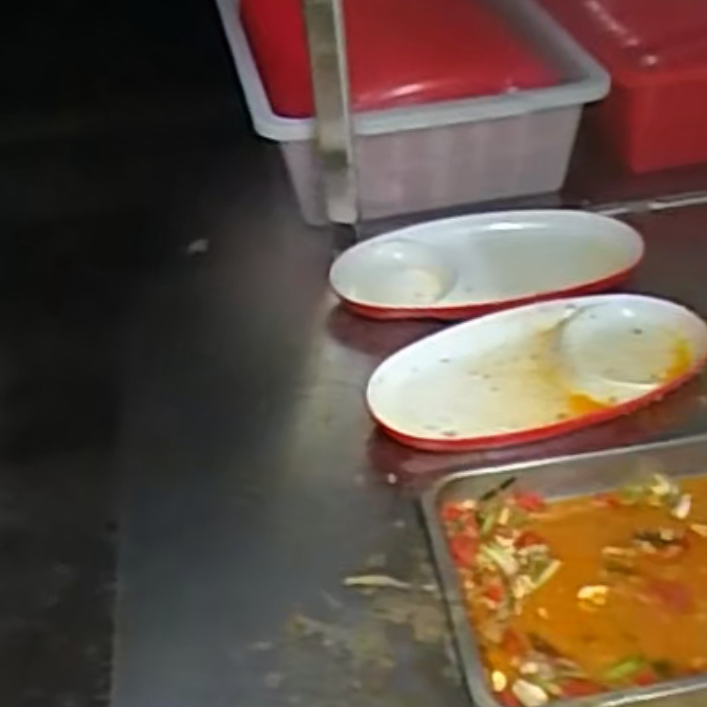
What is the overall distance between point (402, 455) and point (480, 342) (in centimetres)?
17.0

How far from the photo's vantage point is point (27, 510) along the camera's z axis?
77.16 inches

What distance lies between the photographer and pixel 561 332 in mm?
1023

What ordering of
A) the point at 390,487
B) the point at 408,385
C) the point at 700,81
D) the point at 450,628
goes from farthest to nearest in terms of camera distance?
1. the point at 700,81
2. the point at 408,385
3. the point at 390,487
4. the point at 450,628

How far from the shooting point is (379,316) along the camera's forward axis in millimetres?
1068

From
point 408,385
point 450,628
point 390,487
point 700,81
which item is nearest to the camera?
point 450,628

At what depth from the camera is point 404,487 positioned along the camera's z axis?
2.912 feet

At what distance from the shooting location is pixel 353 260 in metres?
1.137

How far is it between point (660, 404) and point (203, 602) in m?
0.435

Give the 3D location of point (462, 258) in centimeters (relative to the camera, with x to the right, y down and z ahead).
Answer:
(12.3, -10.6, 115.4)

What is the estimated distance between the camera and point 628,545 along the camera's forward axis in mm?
852

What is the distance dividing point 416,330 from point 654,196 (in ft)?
1.293

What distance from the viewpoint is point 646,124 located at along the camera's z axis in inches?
48.69

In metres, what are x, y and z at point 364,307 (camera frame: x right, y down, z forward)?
(0.012, -0.047, 1.082)

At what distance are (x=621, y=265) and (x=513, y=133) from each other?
20.4 centimetres

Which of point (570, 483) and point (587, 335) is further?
point (587, 335)

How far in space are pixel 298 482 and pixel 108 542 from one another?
1.040m

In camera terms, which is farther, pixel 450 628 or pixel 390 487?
pixel 390 487

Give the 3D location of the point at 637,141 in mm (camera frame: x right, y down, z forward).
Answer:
(355, -264, 1277)

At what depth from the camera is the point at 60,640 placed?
173.7 centimetres

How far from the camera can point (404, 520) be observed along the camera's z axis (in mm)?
850

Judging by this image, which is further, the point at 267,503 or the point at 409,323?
the point at 409,323

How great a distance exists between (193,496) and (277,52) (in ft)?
2.678
